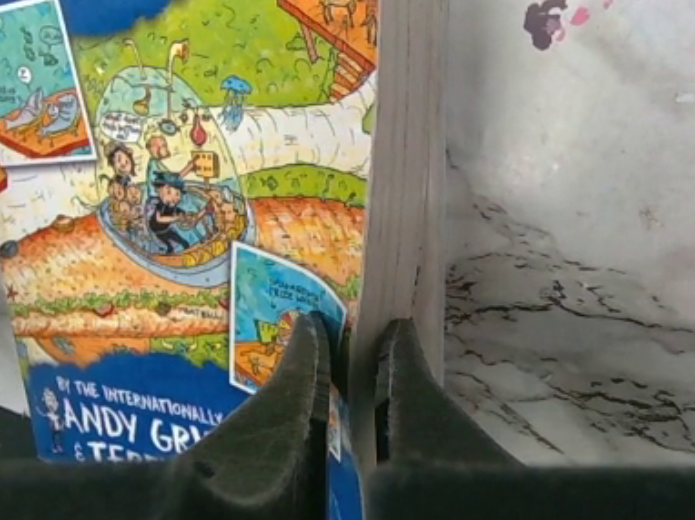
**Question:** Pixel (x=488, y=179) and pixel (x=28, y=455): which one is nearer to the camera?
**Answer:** Pixel (x=488, y=179)

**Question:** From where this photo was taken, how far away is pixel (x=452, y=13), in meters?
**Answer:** 0.138 metres

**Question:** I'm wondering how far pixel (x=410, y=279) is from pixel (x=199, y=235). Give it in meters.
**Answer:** 0.049 metres

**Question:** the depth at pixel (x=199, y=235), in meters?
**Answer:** 0.159 metres

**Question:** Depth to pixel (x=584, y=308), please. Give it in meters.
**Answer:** 0.142 metres

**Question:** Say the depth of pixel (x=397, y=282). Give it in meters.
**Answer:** 0.139 metres

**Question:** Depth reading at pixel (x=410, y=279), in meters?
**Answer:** 0.143 metres

